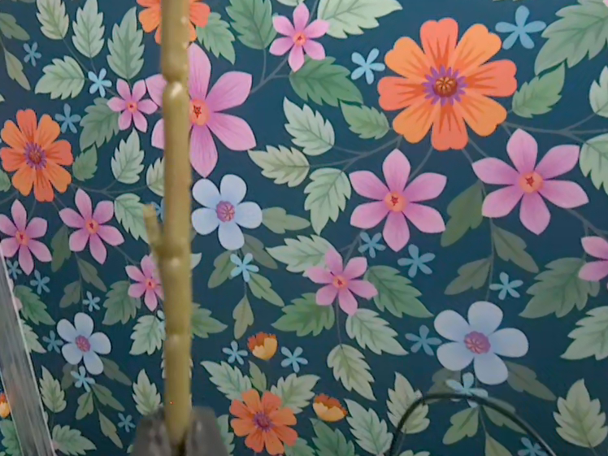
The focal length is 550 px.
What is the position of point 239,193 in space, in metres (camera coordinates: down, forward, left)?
(-0.039, 0.644, 0.081)

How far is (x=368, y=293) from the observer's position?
666mm

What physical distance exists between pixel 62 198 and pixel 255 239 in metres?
0.268

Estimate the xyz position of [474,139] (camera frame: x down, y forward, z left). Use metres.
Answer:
(-0.086, 0.578, -0.160)

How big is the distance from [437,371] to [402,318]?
6.7cm

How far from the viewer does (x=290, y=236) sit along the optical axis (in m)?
0.654

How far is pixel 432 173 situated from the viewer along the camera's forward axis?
598 millimetres

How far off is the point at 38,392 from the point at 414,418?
21.11 inches

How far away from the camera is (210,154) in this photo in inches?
24.80

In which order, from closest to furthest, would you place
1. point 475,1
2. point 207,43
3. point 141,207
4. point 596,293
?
point 475,1, point 207,43, point 596,293, point 141,207

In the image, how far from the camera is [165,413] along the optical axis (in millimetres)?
94

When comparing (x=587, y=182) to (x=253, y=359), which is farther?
(x=253, y=359)

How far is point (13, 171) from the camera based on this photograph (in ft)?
2.258

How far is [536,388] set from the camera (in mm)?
670

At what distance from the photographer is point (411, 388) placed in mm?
701

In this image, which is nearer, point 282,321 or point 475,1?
point 475,1

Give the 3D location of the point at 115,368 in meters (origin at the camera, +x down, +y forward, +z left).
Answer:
(0.185, 0.772, 0.273)

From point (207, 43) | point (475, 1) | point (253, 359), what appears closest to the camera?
point (475, 1)

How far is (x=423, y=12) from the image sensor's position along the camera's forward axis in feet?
1.757

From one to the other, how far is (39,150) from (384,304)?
18.39 inches

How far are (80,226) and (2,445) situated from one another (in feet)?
1.116

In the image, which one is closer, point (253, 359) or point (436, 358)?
point (436, 358)

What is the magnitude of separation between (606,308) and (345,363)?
0.267 metres
